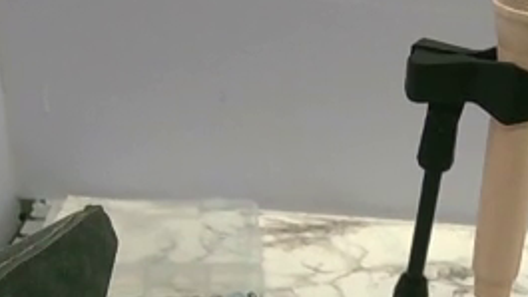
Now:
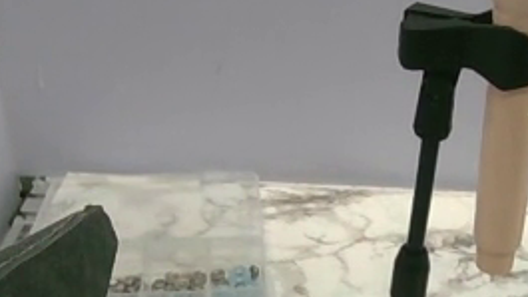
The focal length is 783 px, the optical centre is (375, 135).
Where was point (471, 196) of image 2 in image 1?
[468, 228]
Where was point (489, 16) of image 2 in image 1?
[493, 53]
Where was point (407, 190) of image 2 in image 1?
[405, 221]
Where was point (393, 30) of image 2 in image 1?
[399, 64]
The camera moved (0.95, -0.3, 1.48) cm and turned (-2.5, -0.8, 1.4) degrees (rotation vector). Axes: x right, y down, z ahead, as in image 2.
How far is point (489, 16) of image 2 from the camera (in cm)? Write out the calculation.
In image 1: (493, 53)
Lens distortion: small
Corrected for the turn = (493, 53) rotated by (2.5, 0.8, -1.4) degrees = (502, 15)
Disparity in x = 502 - 489 = 13 px
Pixels from centre = 502 - 375 = 127 px
Depth = (focal length · move right - pixels from centre · move ahead) / disparity = (783 · 0.95 - 127 · 1.48) / 13 = (743.85 - 187.96) / 13 = 555.89 / 13 = 42.8 cm
